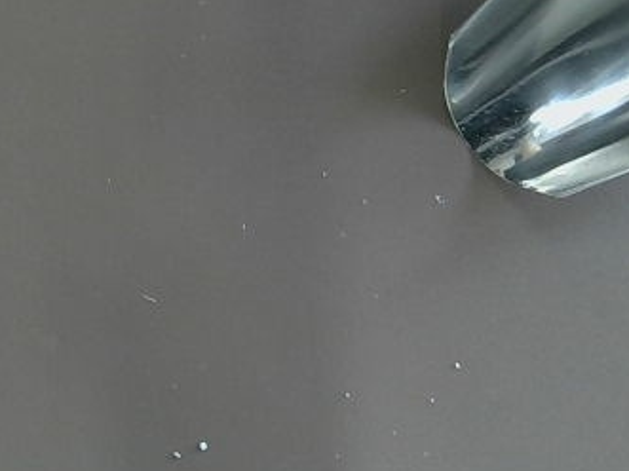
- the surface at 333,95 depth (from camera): 34 cm
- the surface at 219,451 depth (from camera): 34 cm
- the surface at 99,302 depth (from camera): 35 cm
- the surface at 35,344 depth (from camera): 35 cm
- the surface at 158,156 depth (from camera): 34 cm
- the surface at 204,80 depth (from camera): 34 cm
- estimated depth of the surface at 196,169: 34 cm
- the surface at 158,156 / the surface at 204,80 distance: 4 cm
